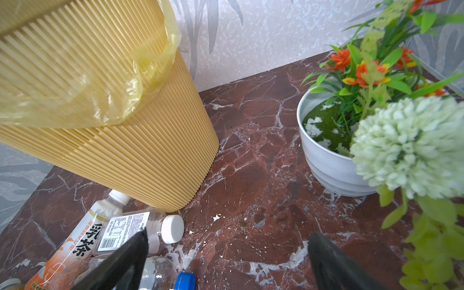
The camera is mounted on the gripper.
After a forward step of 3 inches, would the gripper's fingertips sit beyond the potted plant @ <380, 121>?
yes
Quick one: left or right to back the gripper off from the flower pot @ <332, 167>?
left
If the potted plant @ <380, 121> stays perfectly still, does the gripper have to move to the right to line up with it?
yes
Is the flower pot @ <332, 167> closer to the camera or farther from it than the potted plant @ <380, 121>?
farther
